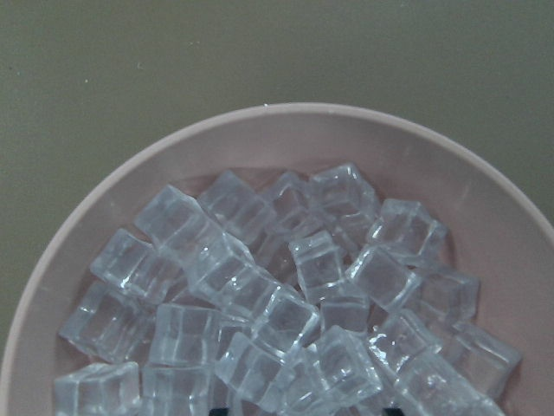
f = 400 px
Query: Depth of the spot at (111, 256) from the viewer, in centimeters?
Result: Roughly 15.3 centimeters from the viewpoint.
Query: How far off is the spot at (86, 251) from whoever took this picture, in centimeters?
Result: Depth: 14.9 centimeters.
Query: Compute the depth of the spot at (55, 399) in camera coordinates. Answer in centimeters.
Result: Looks like 14.8 centimeters.
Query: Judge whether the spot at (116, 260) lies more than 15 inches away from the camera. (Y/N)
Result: N
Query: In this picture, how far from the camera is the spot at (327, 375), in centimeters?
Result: I'd estimate 16.6 centimeters.
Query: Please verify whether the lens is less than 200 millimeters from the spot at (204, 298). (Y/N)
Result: Y
